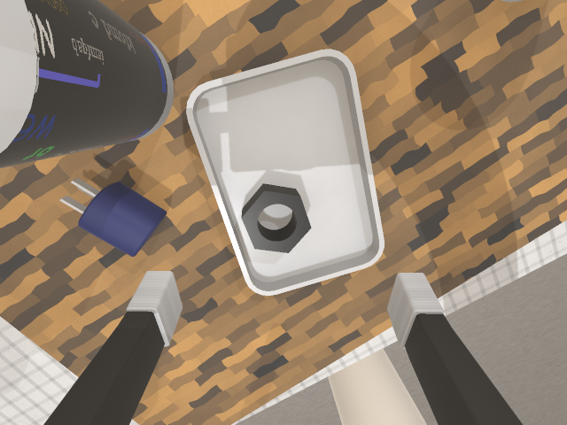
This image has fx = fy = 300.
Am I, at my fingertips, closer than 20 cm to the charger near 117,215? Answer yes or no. Yes
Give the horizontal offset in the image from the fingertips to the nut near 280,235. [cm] Left 0.3 cm
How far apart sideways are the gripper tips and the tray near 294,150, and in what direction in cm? Right 0.6 cm
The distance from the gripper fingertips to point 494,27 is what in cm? 20.8 cm
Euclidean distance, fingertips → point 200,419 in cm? 21.9 cm
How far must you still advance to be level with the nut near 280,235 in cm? 7.7 cm
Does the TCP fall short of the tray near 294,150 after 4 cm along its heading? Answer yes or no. Yes
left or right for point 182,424 Left
